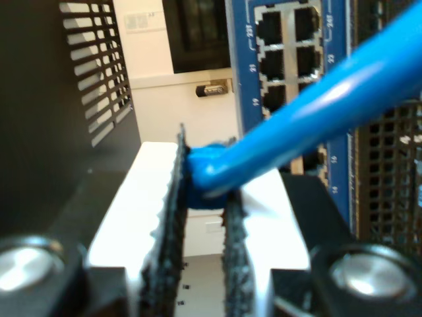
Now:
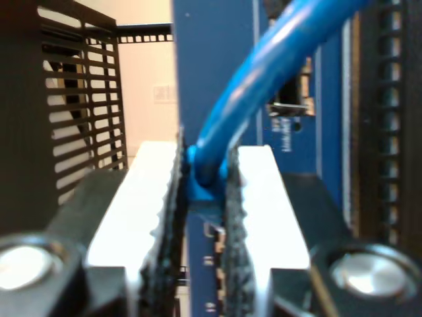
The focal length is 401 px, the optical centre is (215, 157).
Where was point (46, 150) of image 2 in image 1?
[68, 70]
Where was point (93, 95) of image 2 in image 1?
[95, 19]
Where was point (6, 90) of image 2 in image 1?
[31, 12]
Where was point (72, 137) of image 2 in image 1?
[85, 59]
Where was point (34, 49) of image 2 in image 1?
out of view
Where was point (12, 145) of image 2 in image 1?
[43, 63]
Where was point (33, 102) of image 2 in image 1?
[52, 24]
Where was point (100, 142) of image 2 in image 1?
[107, 65]
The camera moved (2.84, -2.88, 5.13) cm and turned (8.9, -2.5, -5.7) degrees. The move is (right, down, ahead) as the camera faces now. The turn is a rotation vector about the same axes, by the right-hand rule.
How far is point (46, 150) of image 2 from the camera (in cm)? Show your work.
Match in image 1: (68, 70)
Lens distortion: small
With the camera's turn undone = (68, 70) rotated by (-8.9, 2.5, 5.7) degrees = (97, 122)
Disparity in x = 97 - 46 = 51 px
Pixels from centre = 97 - 215 = -118 px
Depth = (focal length * move right - pixels from centre * move ahead) / disparity = (401 * 2.84 - (-118) * 5.13) / 51 = (1138.84 - (-605.34)) / 51 = 1744.18 / 51 = 34.2 cm
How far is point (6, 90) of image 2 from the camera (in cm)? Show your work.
Match in image 1: (31, 12)
Lens distortion: small
With the camera's turn undone = (31, 12) rotated by (-8.9, 2.5, 5.7) degrees = (71, 66)
Disparity in x = 71 - 6 = 65 px
Pixels from centre = 71 - 215 = -144 px
Depth = (focal length * move right - pixels from centre * move ahead) / disparity = (401 * 2.84 - (-144) * 5.13) / 65 = (1138.84 - (-738.72)) / 65 = 1877.56 / 65 = 28.9 cm
